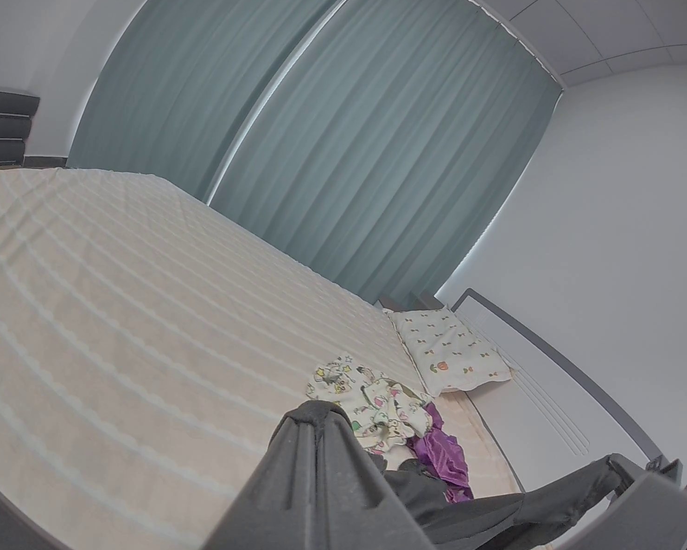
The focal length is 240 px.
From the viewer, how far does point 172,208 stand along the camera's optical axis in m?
0.871

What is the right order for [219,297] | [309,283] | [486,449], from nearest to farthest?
[219,297] < [486,449] < [309,283]

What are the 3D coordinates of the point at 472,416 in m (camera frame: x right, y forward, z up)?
(0.574, 0.883, -0.595)

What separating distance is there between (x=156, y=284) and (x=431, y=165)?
5.584 ft

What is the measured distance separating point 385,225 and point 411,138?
2.038 ft

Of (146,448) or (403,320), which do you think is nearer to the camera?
(146,448)

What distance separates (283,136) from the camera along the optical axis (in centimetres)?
142.9

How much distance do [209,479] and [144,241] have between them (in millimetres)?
632

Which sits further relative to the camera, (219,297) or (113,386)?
(219,297)

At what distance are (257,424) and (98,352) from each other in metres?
0.281

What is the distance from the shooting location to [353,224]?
1642 mm

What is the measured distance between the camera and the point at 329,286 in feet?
4.250

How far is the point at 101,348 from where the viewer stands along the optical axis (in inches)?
9.68

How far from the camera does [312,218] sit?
160.9 cm

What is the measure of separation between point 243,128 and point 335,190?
743 mm

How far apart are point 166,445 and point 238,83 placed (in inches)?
75.09

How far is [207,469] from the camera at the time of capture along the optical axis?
0.734 feet

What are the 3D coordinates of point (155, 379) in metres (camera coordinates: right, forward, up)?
(-0.283, 0.279, -0.158)

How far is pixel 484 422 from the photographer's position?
871 mm

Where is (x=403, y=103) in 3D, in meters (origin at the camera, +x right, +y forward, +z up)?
(0.420, 1.422, 1.142)

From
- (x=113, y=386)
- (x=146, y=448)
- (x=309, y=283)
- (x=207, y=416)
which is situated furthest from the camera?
(x=309, y=283)

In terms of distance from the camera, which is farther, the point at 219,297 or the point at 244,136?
the point at 244,136

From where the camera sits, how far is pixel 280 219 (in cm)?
159.0
